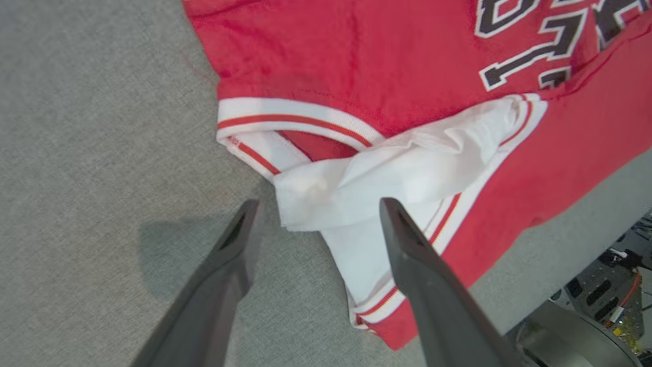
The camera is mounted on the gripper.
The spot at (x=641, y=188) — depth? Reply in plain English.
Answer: 0.226 metres from the camera.
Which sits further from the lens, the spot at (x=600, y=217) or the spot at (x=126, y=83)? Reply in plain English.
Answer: It would be the spot at (x=600, y=217).
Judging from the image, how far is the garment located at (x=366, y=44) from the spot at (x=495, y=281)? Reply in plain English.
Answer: That's roughly 0.183 metres.
